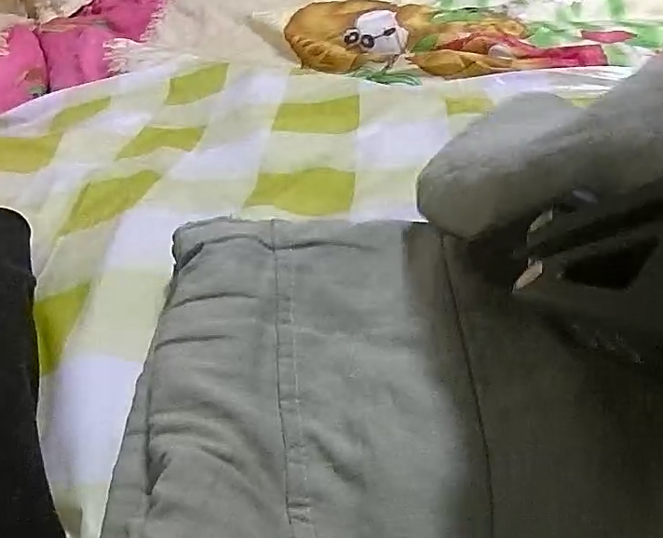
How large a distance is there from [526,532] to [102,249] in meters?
0.244

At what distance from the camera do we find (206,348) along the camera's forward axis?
0.219 m

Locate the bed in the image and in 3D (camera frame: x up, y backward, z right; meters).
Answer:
(259,144), at (0.079, -0.435, -0.046)

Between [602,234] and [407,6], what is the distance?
721mm

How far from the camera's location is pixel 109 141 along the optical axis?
0.483 m

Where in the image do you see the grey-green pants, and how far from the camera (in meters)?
[315, 422], 0.192 meters

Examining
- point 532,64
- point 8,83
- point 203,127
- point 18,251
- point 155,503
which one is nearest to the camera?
point 155,503

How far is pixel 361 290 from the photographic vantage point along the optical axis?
0.236 meters

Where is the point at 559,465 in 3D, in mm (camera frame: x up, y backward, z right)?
(-48, -161, 56)

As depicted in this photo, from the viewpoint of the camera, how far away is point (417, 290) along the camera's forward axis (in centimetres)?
22.8

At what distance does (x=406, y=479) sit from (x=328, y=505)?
21mm

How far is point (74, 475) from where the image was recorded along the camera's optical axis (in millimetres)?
210

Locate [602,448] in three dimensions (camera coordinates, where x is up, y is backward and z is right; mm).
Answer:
(-44, -161, 68)

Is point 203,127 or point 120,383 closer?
point 120,383

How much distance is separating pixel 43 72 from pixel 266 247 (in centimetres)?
60.2

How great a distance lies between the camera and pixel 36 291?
0.313 m

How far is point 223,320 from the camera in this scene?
229 mm

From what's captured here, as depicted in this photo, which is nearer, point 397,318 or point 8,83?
point 397,318

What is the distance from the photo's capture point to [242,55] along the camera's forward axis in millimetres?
777
